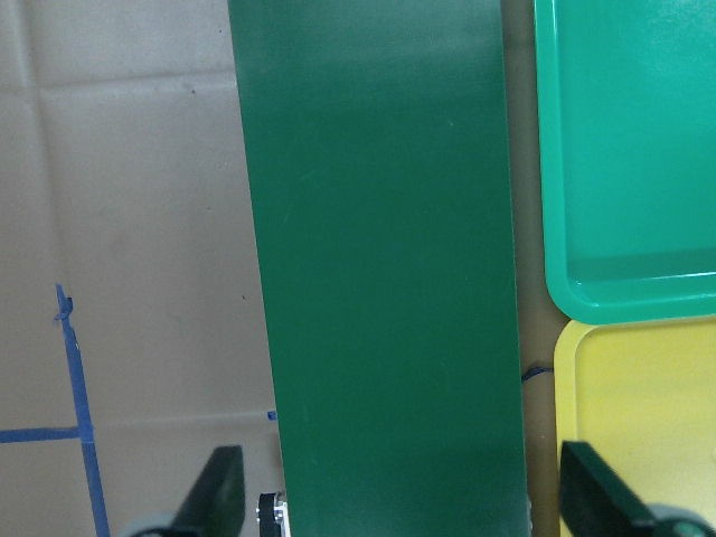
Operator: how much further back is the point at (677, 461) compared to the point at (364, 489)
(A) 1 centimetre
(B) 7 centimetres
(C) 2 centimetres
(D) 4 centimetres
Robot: (B)
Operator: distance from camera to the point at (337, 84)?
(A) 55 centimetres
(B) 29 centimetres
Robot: (B)
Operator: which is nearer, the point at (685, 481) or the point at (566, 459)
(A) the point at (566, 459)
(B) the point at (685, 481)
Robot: (A)
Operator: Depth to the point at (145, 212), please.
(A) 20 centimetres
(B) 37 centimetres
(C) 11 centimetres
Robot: (B)
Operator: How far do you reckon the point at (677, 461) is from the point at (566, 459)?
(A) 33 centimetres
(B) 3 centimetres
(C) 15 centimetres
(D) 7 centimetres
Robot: (A)
